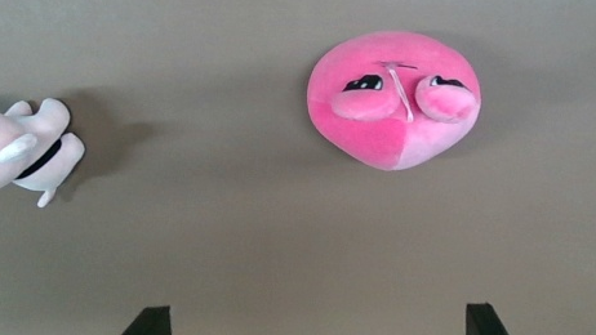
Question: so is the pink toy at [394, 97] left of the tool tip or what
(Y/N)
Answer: N.

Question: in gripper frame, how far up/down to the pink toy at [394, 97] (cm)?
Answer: Up by 5.7 cm.

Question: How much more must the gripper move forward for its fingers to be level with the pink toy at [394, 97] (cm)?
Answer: 27.7 cm.

